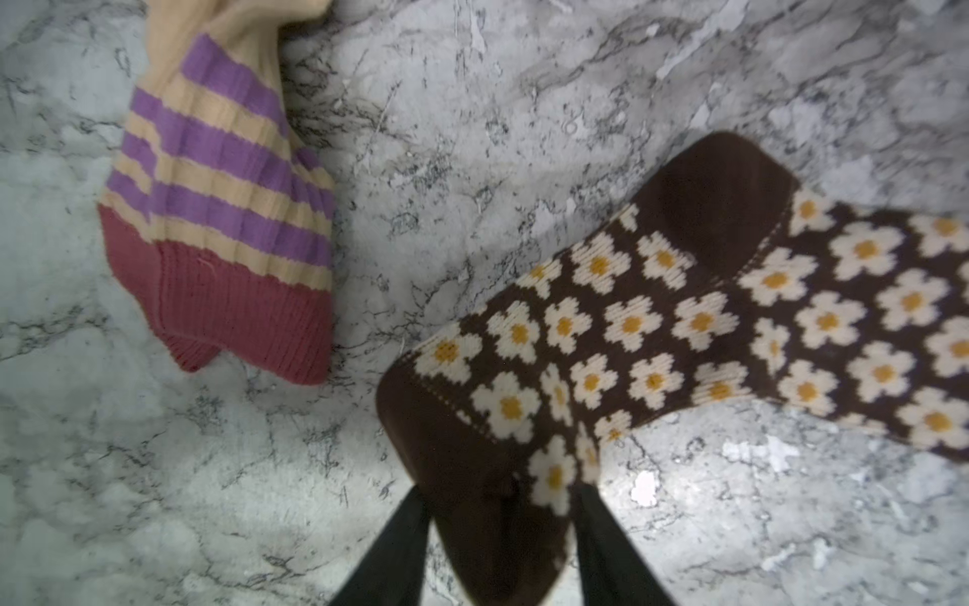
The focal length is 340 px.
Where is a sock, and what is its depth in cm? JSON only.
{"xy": [220, 186], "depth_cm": 11.2}
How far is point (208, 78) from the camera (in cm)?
10.9
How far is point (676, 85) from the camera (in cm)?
13.4
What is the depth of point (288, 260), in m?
0.127
